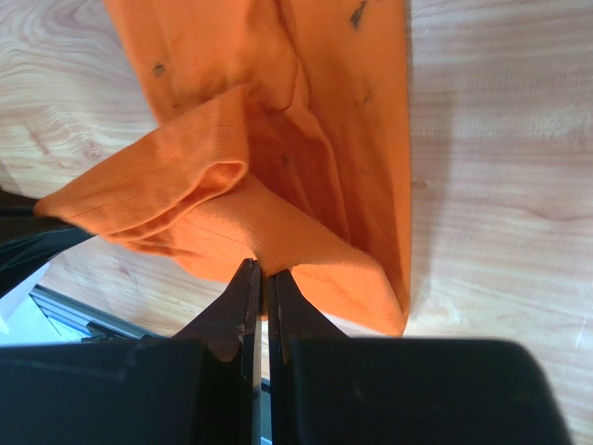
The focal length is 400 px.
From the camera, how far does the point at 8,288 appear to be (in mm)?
195

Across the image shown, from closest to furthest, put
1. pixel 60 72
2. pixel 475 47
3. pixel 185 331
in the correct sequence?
1. pixel 185 331
2. pixel 475 47
3. pixel 60 72

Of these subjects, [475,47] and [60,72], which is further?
[60,72]

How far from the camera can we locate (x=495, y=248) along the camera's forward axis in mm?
210

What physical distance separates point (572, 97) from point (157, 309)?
449 millimetres

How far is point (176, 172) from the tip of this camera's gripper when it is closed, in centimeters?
6.5

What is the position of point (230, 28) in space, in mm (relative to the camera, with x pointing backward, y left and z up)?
(-188, 32, 93)

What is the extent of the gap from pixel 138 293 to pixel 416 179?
1.272 ft

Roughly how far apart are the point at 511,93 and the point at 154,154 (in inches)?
6.14

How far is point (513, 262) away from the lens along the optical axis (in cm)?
20.9

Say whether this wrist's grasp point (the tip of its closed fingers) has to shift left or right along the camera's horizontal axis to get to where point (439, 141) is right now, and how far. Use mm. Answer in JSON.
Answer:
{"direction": "right", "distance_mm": 78}

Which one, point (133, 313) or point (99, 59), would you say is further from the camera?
point (133, 313)

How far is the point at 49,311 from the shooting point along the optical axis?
0.746 meters

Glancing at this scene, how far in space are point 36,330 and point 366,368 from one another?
93.8cm

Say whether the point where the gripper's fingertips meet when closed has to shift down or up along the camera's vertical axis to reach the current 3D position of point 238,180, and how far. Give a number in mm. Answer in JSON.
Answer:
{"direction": "up", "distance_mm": 35}

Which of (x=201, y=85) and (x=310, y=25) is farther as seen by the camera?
(x=201, y=85)

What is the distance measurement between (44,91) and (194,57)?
203mm

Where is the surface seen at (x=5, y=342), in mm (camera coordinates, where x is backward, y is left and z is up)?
(-727, 566, -232)

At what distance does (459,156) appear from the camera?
0.190m

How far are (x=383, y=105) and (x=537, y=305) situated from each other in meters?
0.133

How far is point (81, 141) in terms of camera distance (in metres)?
0.339

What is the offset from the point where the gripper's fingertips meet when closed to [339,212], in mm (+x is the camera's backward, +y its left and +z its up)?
(-82, -36, 22)

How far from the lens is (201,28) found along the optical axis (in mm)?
194

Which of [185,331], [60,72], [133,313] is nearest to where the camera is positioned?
[185,331]

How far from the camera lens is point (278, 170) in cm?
22.4

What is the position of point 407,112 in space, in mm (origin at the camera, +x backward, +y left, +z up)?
(-186, -50, 50)

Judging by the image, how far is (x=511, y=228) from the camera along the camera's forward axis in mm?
198
